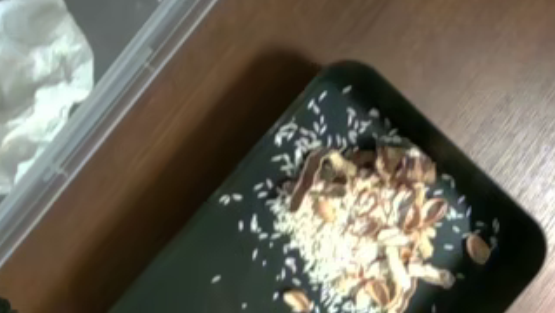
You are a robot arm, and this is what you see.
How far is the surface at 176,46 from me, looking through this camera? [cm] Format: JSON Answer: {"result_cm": 35.6}
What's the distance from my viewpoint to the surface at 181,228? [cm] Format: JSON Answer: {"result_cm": 36.4}
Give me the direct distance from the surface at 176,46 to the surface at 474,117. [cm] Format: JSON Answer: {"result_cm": 20.4}
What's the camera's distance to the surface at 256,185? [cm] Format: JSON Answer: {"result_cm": 36.8}
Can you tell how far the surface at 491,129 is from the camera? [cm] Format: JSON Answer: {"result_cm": 38.4}
